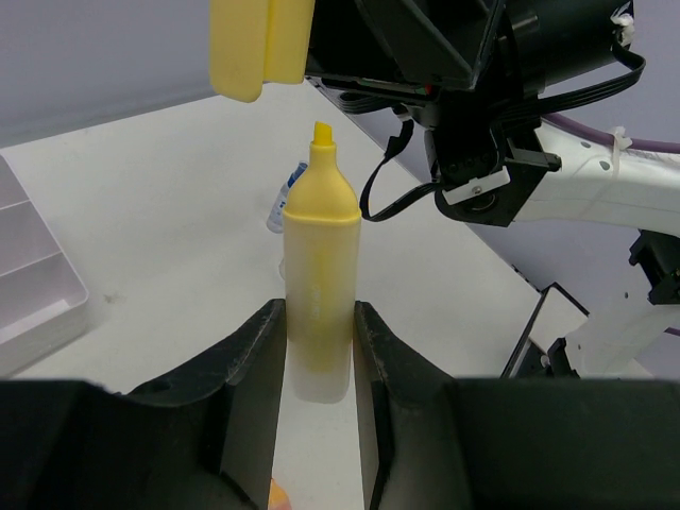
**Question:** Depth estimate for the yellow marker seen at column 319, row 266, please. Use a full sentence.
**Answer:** Measured from the camera, the yellow marker seen at column 319, row 266 is 12.5 centimeters away.

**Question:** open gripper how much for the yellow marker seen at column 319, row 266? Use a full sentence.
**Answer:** Measured across, the yellow marker seen at column 319, row 266 comes to 2.4 centimeters.

